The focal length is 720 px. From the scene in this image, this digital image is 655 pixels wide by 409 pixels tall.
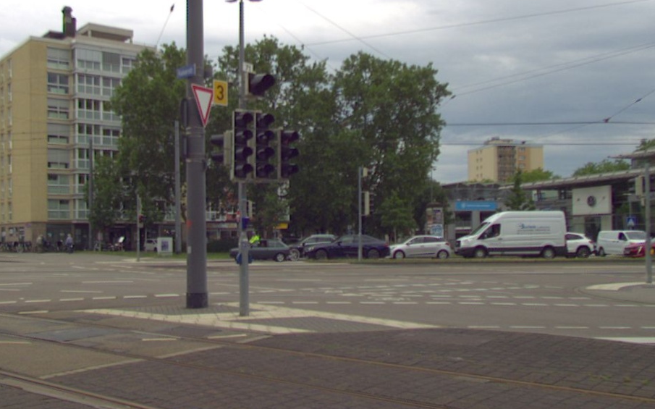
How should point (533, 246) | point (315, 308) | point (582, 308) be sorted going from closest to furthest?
point (315, 308) → point (582, 308) → point (533, 246)

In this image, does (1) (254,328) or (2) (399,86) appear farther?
(2) (399,86)

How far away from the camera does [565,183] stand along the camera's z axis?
80916 mm

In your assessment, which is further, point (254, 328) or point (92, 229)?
point (92, 229)

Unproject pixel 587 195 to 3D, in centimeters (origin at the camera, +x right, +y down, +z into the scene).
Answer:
(2681, -88, 7937)

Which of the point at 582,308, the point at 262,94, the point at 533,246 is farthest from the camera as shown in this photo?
the point at 533,246

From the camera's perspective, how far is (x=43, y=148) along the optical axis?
75342mm

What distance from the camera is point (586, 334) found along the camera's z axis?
1038cm

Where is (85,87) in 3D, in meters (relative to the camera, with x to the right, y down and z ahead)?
(-26.76, -12.54, 77.55)

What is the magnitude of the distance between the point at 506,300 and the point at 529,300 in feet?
2.38

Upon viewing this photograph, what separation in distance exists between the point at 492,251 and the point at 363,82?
36.4 meters

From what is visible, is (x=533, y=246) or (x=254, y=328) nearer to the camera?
(x=254, y=328)

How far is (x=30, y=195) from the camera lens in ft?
244

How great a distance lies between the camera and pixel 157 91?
2456 inches

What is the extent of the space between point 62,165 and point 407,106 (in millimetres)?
37727

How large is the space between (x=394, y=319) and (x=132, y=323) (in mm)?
4189

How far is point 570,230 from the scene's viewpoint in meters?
41.1

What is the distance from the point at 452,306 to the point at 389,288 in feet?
18.2

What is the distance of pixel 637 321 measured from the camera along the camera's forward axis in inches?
482

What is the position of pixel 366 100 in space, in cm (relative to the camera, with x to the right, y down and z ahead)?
(351, -938, 6865)

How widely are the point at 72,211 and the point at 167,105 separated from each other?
2191cm

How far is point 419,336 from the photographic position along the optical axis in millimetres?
9654

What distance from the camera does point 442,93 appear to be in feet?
230
